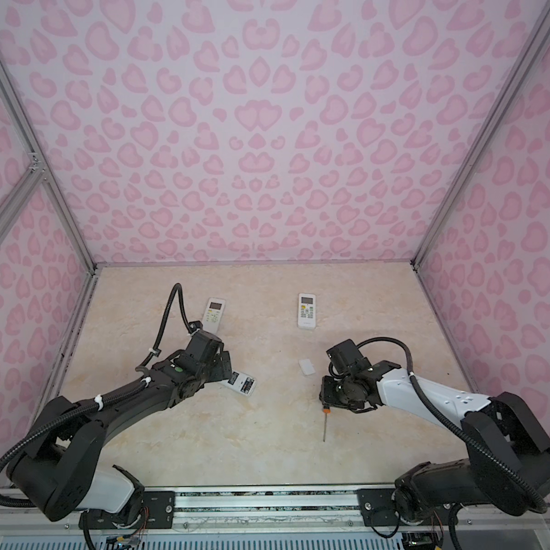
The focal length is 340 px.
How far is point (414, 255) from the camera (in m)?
1.255
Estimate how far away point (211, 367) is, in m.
0.808
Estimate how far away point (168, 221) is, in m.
1.120
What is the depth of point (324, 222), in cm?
114.1
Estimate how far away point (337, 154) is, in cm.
96.6
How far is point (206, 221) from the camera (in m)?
1.131
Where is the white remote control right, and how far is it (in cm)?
(307, 316), 106.9 cm
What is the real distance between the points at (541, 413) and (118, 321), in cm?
111.6
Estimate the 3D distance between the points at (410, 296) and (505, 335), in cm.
30.1
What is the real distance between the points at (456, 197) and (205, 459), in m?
1.031
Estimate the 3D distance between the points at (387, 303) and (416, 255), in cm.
25.6
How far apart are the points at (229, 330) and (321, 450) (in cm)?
41.3
